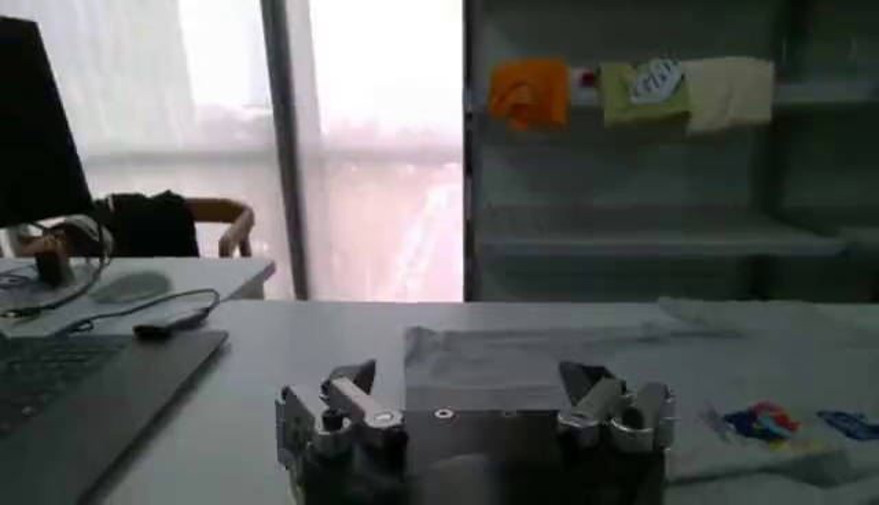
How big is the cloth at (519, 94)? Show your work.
Real size ~ 17.8 cm
Opposite edges: (489, 94), (567, 94)
Apparent size = 567 - 489 = 78 px
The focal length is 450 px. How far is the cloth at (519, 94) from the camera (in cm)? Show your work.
Depth = focal length * real size / apparent size = 450 * 17.8 / 78 = 102.7 cm
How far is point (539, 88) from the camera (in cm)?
102.3
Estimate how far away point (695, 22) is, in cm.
133.0
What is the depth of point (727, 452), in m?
0.34
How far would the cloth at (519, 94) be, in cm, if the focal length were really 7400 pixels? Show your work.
Depth = focal length * real size / apparent size = 7400 * 17.8 / 78 = 1688.7 cm
